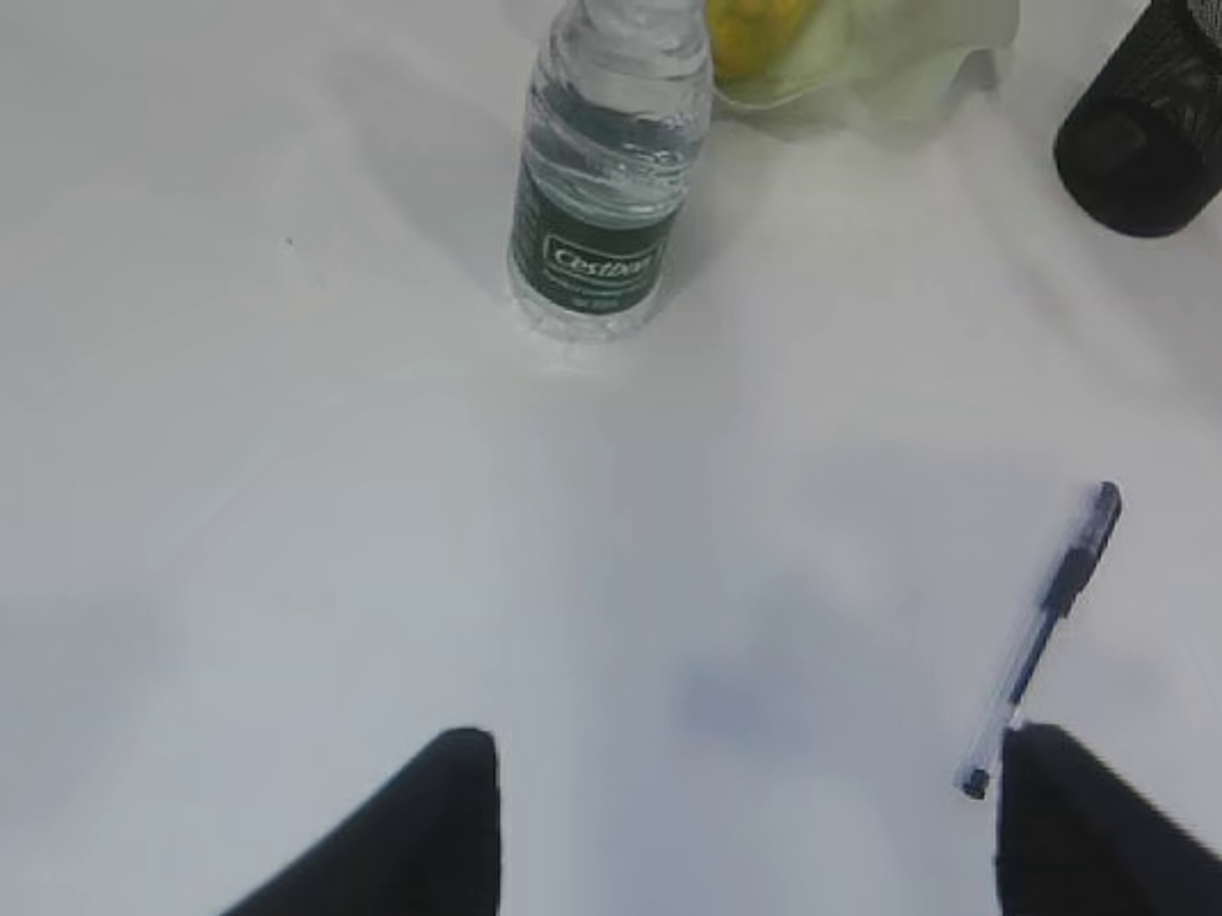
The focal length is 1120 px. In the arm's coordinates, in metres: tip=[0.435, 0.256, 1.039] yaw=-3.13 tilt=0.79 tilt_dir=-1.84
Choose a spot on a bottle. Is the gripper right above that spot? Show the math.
Bottle: at (617, 124)
Spot straight below the gripper: (517, 914)
Gap right in the image: about 0.003 m
Gap up in the image: about 0.221 m
Image right, in the arm's axes = (cos(yaw), sin(yaw)) = (cos(-3.13), sin(-3.13)) = (-1.000, -0.012)
Image up, in the arm's axes = (-sin(yaw), cos(yaw)) = (0.012, -1.000)
Move = gap right * image right + gap up * image up = 0.003 * (-1.000, -0.012) + 0.221 * (0.012, -1.000) = (0.000, -0.221) m
Target = tip + move = (0.435, 0.256) + (0.000, -0.221) = (0.435, 0.035) m
Distance to move = sqrt(0.000^2 + (-0.221)^2) = 0.221 m
Lined up (within 0.02 m)? 0.221 >= 0.02, so no
